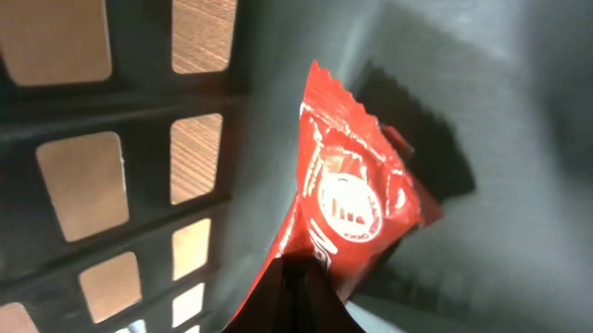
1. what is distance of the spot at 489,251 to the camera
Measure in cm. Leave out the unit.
6.5
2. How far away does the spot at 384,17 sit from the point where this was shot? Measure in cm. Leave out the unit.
6.2
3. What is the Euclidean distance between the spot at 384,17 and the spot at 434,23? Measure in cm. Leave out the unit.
1.0
